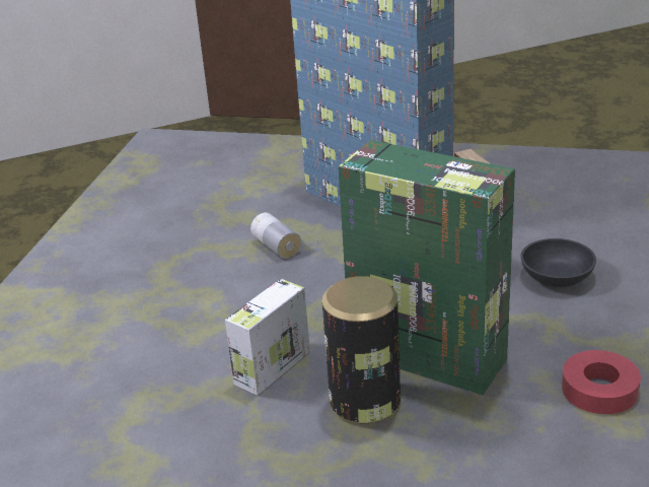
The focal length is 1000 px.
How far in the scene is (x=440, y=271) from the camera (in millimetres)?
882

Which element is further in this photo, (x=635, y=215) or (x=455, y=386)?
(x=635, y=215)

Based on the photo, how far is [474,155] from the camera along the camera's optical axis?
1.279 metres

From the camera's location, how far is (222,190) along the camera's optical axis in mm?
1309

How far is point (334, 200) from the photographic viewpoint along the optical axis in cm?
125.4

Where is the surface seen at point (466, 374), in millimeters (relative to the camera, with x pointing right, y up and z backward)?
(132, -122, -925)

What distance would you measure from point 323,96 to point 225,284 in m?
0.256

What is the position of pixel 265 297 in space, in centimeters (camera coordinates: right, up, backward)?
(-5.6, -5.2, -94.9)

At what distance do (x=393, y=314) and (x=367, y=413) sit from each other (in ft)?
0.331

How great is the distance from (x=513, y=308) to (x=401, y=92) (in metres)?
0.263

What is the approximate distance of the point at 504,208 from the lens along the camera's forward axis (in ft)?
2.821

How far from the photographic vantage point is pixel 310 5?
44.77 inches

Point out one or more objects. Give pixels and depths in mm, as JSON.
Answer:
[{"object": "bowl", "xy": [558, 262], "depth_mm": 1104}, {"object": "can", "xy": [362, 349], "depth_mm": 856}, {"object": "box", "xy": [268, 336], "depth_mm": 934}]

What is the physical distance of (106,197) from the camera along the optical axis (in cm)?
131.2

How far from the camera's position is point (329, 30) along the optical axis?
1132 mm

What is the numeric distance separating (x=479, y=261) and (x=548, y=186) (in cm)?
44.5

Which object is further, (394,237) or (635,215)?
(635,215)

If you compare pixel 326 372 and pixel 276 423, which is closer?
pixel 276 423
